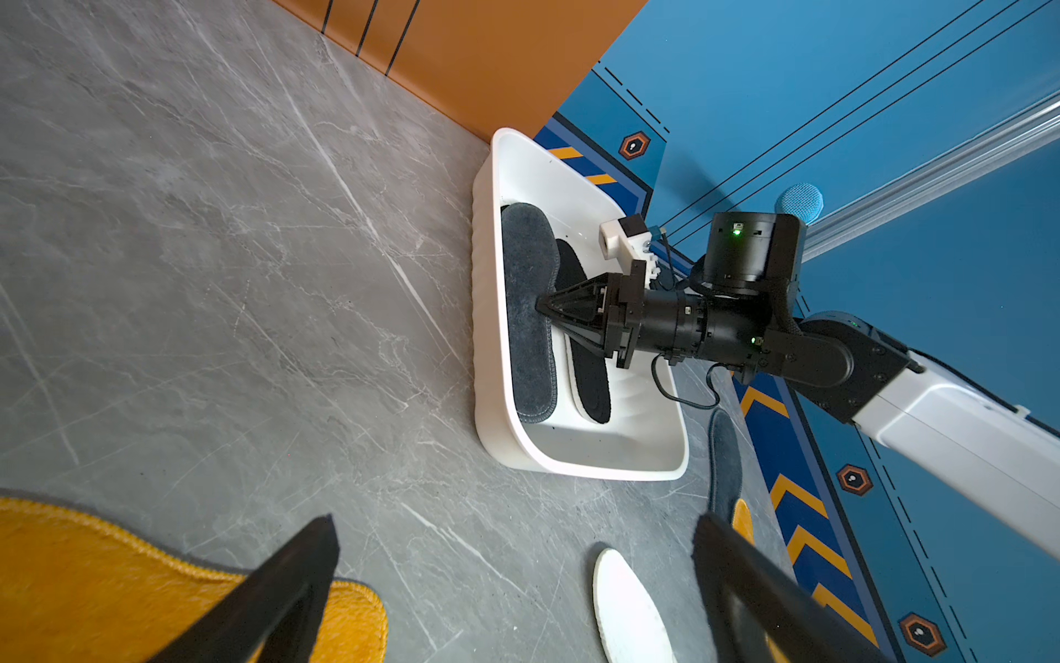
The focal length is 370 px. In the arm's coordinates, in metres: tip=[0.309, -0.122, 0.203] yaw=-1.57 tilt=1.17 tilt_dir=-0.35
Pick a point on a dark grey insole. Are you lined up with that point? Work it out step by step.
Dark grey insole: at (528, 240)
Spot straight below the gripper: (315, 562)
Gap right in the image ~ 0.143 m
Gap up in the image ~ 0.311 m
Image right, in the arm's axes = (cos(yaw), sin(yaw)) = (cos(-1.57), sin(-1.57)) = (0.001, -1.000)
Image up, in the arm's axes = (-sin(yaw), cos(yaw)) = (1.000, 0.001)
Move = gap right * image right + gap up * image up = 0.143 * (0.001, -1.000) + 0.311 * (1.000, 0.001) = (0.311, -0.143) m
New position = tip + move = (0.309, -0.122) + (0.311, -0.143) = (0.620, -0.265) m
Distance to move = sqrt(0.311**2 + (-0.143)**2) = 0.342 m
Lined up (within 0.02 m)? 0.342 >= 0.02, so no
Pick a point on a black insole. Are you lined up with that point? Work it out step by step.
Black insole: at (591, 369)
Spot straight below the gripper: (315, 562)
Gap right in the image ~ 0.241 m
Gap up in the image ~ 0.185 m
Image right, in the arm's axes = (cos(yaw), sin(yaw)) = (cos(-1.57), sin(-1.57)) = (0.001, -1.000)
Image up, in the arm's axes = (-sin(yaw), cos(yaw)) = (1.000, 0.001)
Move = gap right * image right + gap up * image up = 0.241 * (0.001, -1.000) + 0.185 * (1.000, 0.001) = (0.185, -0.241) m
New position = tip + move = (0.309, -0.122) + (0.185, -0.241) = (0.494, -0.363) m
Distance to move = sqrt(0.185**2 + (-0.241)**2) = 0.304 m
Lined up (within 0.02 m)? 0.304 >= 0.02, so no
